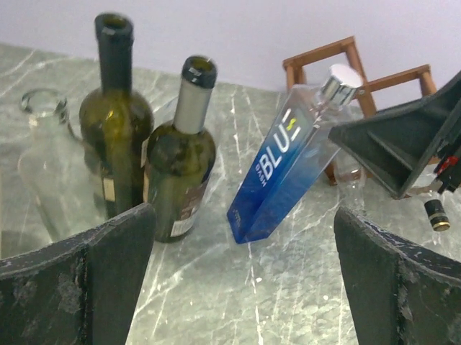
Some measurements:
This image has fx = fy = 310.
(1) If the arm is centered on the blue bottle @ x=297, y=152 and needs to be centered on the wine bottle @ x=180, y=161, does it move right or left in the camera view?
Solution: left
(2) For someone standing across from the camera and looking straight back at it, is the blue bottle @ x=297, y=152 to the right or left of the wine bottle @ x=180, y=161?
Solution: left
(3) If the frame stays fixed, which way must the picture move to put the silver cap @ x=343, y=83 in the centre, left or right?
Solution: left
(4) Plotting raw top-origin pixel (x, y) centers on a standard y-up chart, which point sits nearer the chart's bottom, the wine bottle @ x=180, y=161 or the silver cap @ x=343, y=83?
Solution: the silver cap
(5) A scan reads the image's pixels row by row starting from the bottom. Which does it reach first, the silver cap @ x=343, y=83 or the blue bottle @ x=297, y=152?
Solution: the blue bottle
